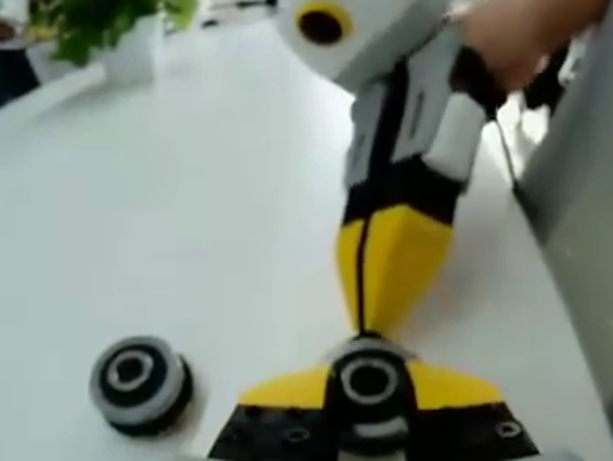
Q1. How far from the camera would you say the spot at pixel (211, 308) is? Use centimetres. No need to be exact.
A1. 19 centimetres.

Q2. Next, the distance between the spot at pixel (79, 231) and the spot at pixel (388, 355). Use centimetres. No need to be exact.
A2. 24 centimetres.

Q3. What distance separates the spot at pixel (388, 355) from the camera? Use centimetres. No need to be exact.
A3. 13 centimetres.

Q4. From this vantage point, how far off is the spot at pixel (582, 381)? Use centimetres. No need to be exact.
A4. 12 centimetres.

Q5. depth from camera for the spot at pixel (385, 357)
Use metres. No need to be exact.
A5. 0.13 metres.

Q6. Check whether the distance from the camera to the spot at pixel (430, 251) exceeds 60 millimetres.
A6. Yes.

